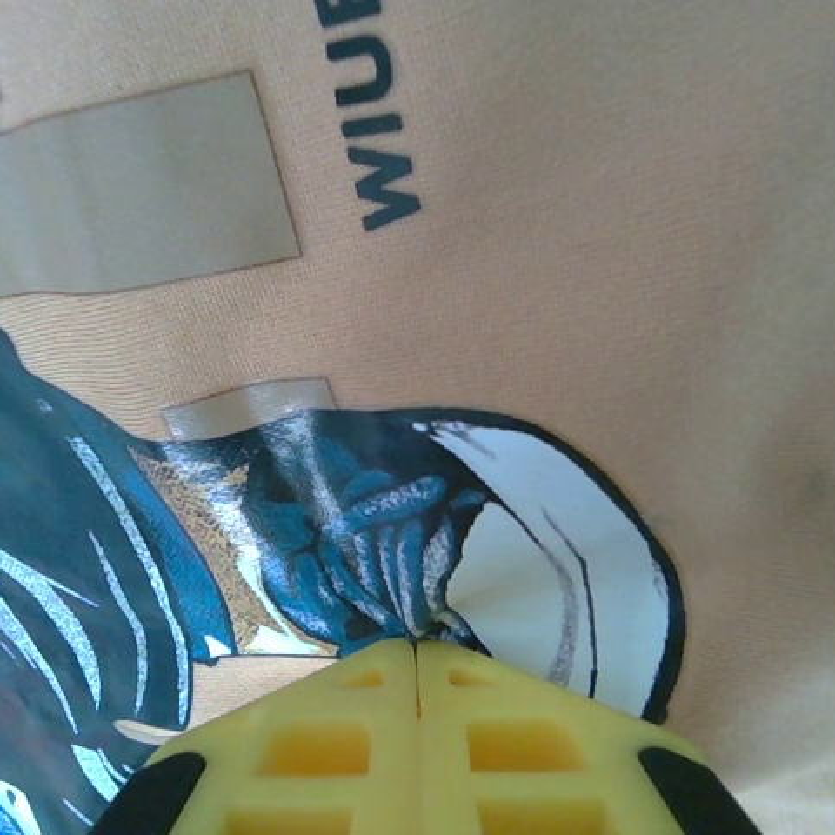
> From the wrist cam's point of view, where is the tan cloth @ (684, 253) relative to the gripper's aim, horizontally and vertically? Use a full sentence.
Before approaching the tan cloth, the arm must first move 0.021 m right and 0.060 m up.
